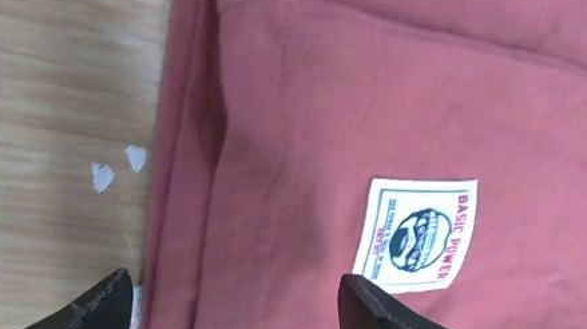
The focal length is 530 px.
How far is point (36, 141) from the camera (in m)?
0.132
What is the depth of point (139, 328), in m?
0.158
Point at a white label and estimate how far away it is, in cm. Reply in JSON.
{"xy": [419, 222], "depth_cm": 17.4}
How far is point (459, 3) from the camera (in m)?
0.157
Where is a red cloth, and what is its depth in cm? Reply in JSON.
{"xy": [511, 62], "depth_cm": 16.8}
